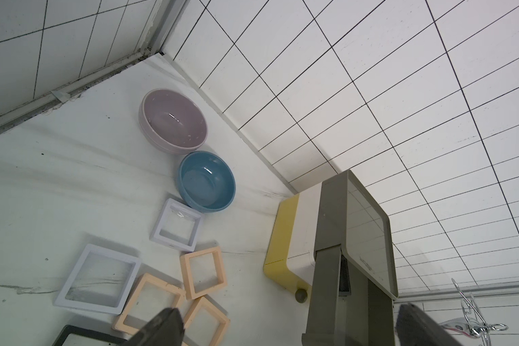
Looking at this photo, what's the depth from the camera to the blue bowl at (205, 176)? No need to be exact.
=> Around 48 cm.
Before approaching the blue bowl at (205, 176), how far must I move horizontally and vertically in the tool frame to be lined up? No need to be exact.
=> Left by 16 cm; down by 11 cm.
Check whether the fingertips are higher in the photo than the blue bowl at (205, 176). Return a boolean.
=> False.
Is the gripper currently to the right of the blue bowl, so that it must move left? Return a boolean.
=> true
